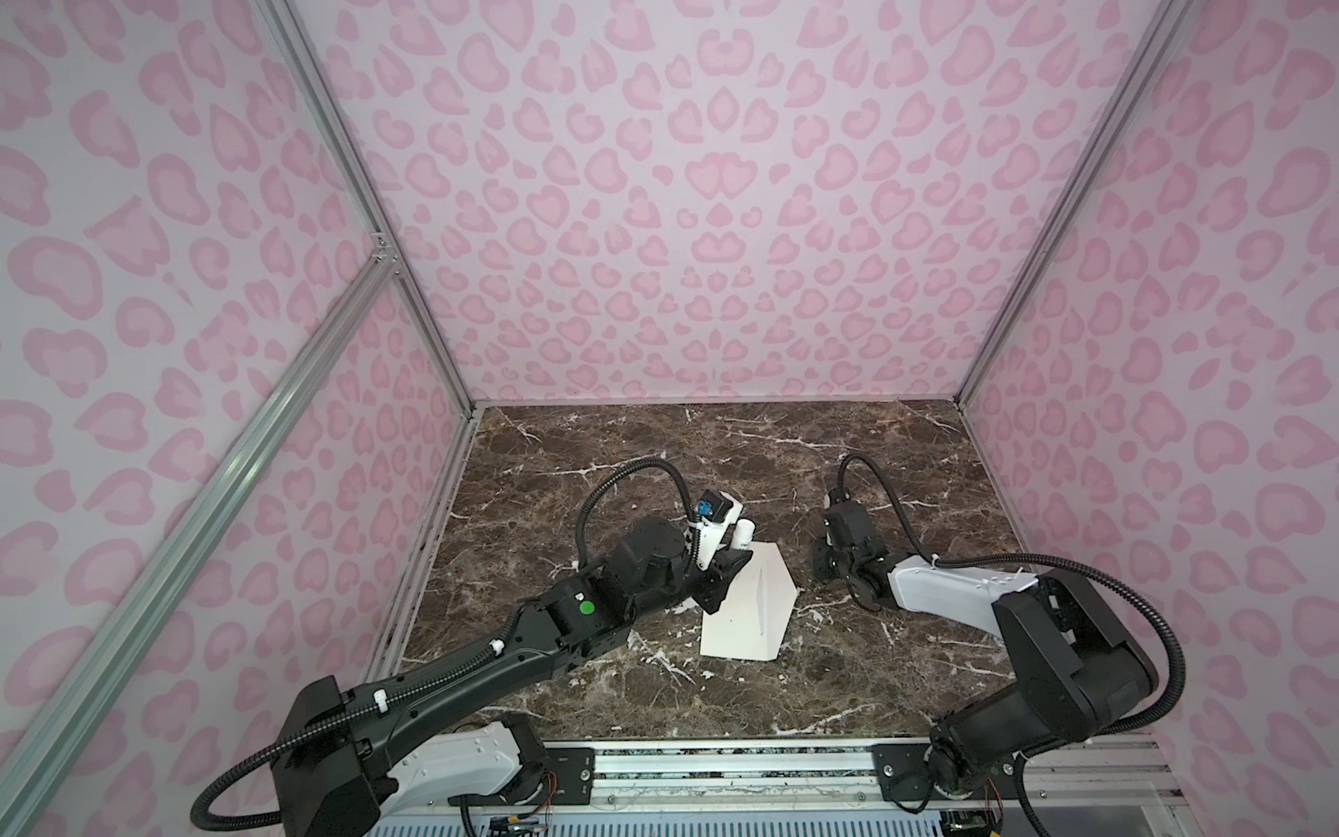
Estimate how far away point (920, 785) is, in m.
0.735
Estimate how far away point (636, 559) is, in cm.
52.3
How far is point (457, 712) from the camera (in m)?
0.459
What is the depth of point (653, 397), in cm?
126.7
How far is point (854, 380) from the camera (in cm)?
123.6
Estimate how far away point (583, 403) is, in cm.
125.2
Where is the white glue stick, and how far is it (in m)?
(745, 531), 0.690 m
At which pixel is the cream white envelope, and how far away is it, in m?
(751, 619), 0.895 m
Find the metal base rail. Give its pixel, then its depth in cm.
(812, 773), 76.0 cm
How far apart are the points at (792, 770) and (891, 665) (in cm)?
23.0
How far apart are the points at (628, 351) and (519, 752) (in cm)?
79.1
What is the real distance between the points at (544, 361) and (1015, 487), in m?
1.058
